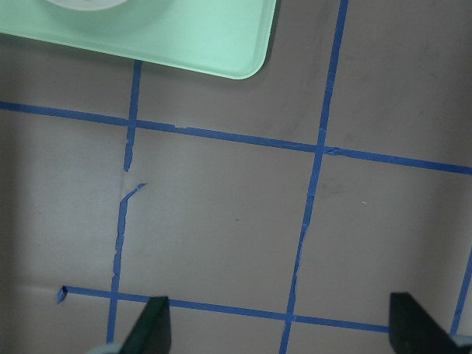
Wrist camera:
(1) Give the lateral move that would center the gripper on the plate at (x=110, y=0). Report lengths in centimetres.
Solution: left by 18.4
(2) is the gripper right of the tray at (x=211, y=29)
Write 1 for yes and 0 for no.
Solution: 1
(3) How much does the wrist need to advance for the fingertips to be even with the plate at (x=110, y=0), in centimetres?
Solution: 29.7
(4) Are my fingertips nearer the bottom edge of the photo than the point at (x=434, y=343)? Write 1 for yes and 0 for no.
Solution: 0
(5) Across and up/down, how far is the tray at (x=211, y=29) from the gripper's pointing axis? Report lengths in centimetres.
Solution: left by 6.2; up by 20.2
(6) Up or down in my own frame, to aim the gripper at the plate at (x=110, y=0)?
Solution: up
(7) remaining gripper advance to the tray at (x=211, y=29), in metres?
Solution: 0.302
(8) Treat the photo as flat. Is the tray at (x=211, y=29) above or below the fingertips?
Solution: above
